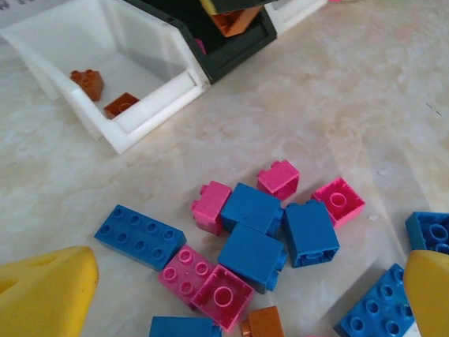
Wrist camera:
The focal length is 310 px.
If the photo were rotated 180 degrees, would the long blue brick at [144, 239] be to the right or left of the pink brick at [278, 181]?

Right

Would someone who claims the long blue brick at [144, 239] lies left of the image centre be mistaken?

No

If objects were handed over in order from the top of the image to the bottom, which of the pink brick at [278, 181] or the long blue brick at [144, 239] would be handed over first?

The pink brick

